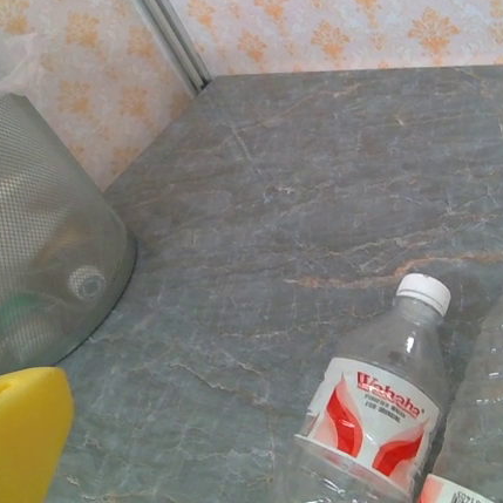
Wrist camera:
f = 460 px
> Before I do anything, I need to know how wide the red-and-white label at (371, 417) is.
6.3 cm
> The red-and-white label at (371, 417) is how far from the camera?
22.4 cm
